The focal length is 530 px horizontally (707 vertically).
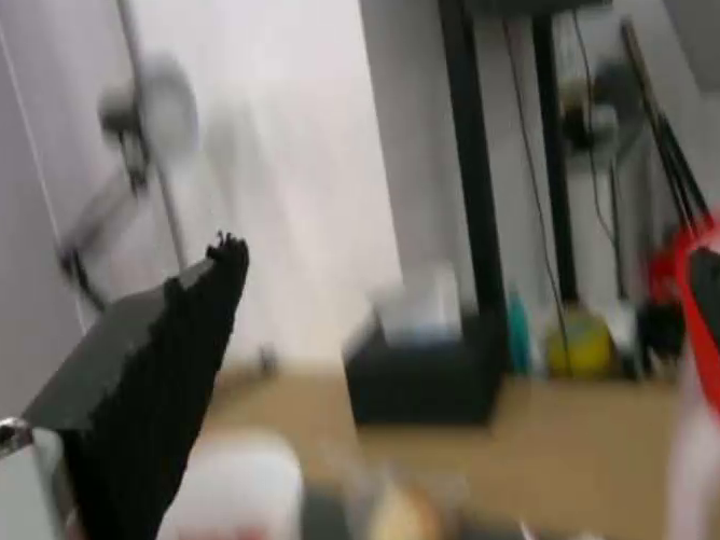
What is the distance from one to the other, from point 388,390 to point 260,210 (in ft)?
1.305

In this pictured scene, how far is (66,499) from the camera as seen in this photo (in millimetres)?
76

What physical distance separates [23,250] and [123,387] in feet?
4.402

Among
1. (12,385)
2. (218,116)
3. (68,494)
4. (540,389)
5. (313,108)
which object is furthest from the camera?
(12,385)

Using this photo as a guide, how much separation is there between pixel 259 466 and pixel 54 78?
91.4 centimetres

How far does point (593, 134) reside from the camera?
2.032m

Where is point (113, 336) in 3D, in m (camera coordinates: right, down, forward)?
(-0.041, 0.008, 0.093)

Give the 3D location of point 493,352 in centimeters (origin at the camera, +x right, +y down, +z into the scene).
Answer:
(19.2, 8.9, 73.6)

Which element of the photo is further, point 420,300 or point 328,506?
point 420,300

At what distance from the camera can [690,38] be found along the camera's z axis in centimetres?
152.9

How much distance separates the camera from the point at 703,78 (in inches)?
64.51

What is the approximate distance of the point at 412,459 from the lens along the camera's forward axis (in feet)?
2.229

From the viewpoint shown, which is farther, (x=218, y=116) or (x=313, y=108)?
(x=218, y=116)

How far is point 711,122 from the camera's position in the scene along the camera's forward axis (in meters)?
2.511

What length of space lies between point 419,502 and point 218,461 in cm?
23.7

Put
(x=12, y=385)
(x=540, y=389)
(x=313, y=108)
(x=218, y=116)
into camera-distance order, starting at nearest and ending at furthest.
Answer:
(x=540, y=389), (x=313, y=108), (x=218, y=116), (x=12, y=385)

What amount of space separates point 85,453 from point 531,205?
4.416 ft

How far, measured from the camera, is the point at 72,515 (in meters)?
0.077

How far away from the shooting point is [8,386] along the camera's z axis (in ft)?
3.898

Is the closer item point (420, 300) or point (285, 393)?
point (420, 300)

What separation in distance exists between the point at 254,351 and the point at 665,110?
8.243ft

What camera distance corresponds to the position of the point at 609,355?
1053 millimetres

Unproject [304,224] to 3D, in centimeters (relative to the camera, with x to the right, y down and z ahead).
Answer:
(-9.5, -6.1, 94.8)
